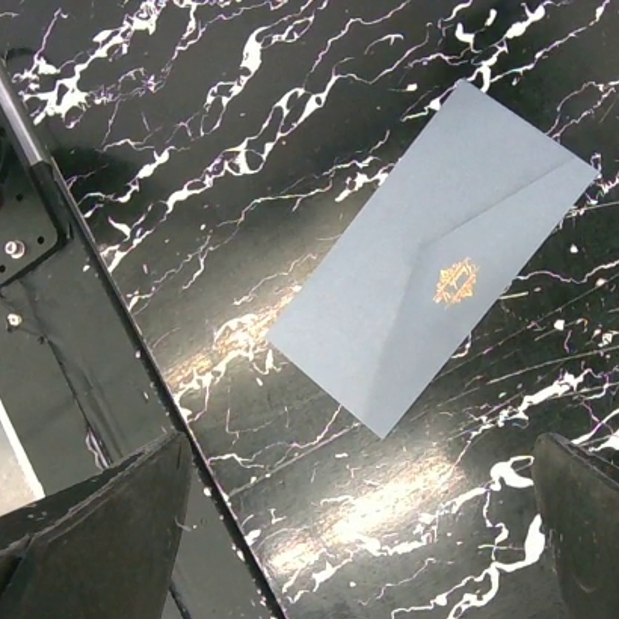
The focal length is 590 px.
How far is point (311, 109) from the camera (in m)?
0.41
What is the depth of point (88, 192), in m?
0.45
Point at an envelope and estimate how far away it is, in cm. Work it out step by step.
Pixel: (480, 187)
Edges: (324, 390), (530, 125)
Size in pixels = sqrt((530 - 324)**2 + (390 - 125)**2) = 336 px
Actual size ~ 21.9 cm
Depth = focal length * actual size / size in pixels = 590 * 21.9 / 336 = 38.5 cm
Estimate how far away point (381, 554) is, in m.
0.39
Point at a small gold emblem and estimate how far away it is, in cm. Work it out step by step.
Pixel: (458, 280)
Edges: (451, 303), (461, 262)
Size in pixels = sqrt((461 - 451)**2 + (303 - 262)**2) = 42 px
Actual size ~ 2.7 cm
Depth = focal length * actual size / size in pixels = 590 * 2.7 / 42 = 37.9 cm
